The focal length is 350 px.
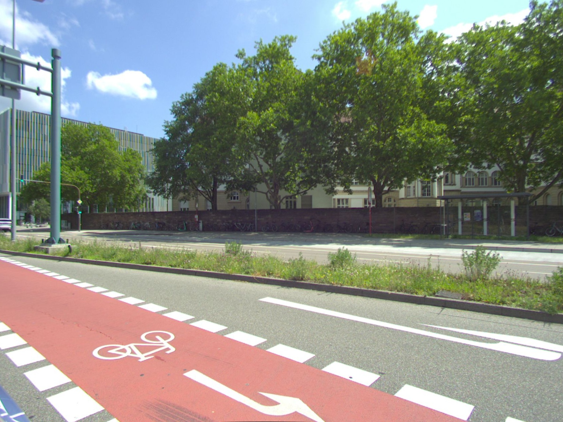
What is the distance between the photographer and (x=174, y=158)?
34217 mm

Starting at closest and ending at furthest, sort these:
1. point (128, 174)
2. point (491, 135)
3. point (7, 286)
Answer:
1. point (7, 286)
2. point (491, 135)
3. point (128, 174)

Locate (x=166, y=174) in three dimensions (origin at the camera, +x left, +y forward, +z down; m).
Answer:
(12.09, 36.59, -3.79)

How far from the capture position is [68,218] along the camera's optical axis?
53146 millimetres

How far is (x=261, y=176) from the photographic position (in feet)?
124

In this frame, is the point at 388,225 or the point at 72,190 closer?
the point at 388,225

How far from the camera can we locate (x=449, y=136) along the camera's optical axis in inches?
1081

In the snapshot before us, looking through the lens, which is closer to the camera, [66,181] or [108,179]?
[66,181]

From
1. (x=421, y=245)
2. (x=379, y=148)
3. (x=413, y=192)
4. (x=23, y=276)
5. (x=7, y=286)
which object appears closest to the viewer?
(x=7, y=286)

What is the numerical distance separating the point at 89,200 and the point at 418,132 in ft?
155

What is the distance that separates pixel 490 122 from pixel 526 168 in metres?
8.66

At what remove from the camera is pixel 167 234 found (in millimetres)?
36973

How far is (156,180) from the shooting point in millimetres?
37541

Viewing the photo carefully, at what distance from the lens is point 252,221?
35443 millimetres

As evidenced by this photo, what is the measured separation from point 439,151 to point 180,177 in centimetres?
2312

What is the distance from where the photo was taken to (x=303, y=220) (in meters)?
33.2

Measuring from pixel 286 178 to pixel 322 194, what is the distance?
662 cm

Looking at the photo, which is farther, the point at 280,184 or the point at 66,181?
the point at 66,181

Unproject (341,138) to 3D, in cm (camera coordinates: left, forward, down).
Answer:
(-486, 2881, -573)

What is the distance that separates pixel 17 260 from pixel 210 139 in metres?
22.5

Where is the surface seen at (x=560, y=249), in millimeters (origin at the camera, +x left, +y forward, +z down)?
(-11816, 15418, 1575)

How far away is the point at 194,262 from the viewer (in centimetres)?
853

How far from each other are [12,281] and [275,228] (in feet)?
86.3
